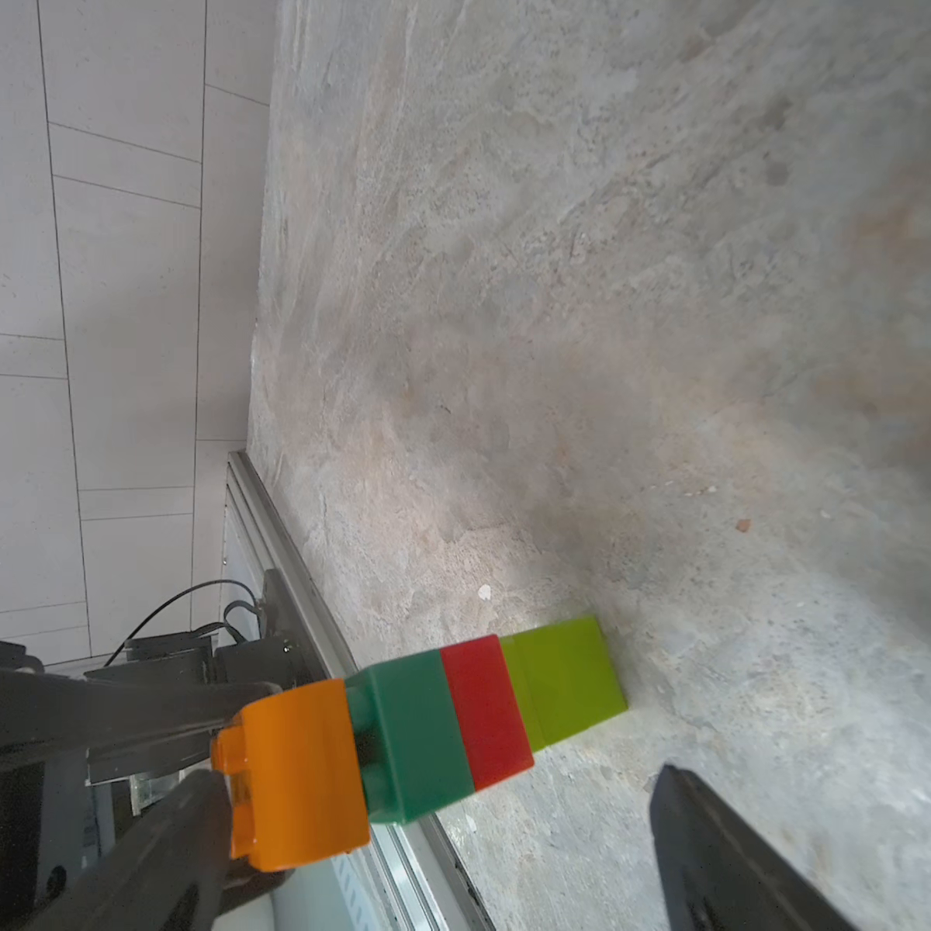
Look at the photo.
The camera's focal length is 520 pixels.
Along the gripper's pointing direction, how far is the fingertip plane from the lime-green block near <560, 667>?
6.5 centimeters
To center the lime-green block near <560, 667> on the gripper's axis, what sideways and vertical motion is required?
3.9 centimeters to the right; 3.5 centimeters down
